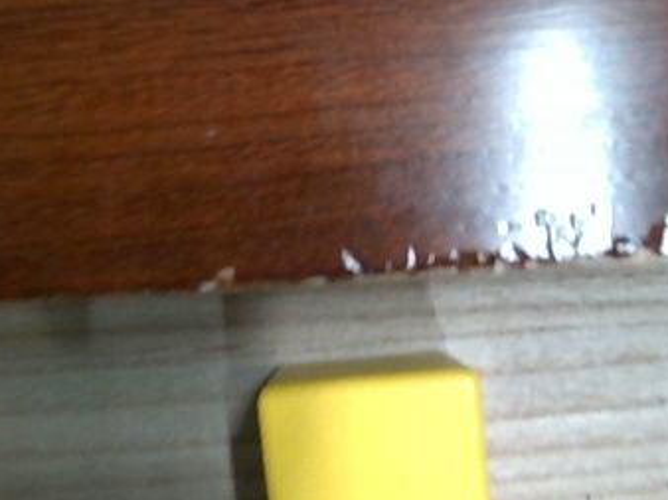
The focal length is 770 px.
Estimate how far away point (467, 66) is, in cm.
12.9
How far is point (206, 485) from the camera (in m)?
0.216
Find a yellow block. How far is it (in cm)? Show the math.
Pixel: (376, 451)
Edges: (268, 487), (484, 466)
Size in the image = √((484 - 268)² + (487 - 466)²) = 217 px
True size ≈ 4.7 cm
Depth = focal length × true size / size in the image = 770 × 4.7 / 217 = 16.7 cm
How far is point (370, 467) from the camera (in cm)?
16.4
